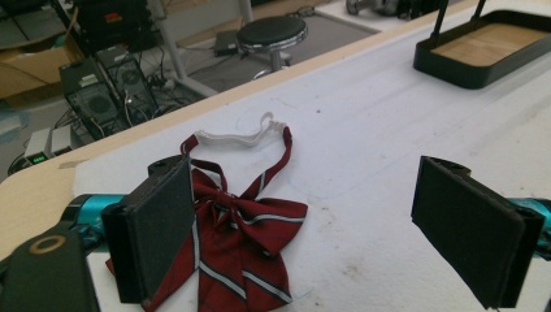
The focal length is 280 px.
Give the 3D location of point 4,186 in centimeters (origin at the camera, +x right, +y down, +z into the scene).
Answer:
(-32.2, 3.6, 33.3)

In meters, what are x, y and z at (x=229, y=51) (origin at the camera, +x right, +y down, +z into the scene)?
(-0.346, -0.780, 2.098)

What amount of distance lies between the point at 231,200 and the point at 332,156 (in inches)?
4.34

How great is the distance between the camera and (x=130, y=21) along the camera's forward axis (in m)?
2.130

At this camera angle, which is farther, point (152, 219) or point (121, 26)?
point (121, 26)

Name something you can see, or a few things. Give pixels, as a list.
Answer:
- bow tie (243,234)

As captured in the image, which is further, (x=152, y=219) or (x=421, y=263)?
(x=421, y=263)

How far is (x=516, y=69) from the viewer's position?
0.354 m

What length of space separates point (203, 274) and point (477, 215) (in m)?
0.177

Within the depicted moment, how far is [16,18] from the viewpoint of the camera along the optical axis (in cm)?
202.9

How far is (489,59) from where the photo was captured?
0.367m

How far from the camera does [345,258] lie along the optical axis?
0.202m

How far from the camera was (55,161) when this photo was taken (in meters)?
0.360

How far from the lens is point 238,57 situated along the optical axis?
204.8cm

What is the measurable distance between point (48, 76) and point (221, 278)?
2.207 metres

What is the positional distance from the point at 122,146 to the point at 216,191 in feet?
0.548

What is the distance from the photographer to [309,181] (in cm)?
26.0

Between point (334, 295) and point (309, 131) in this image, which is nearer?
point (334, 295)
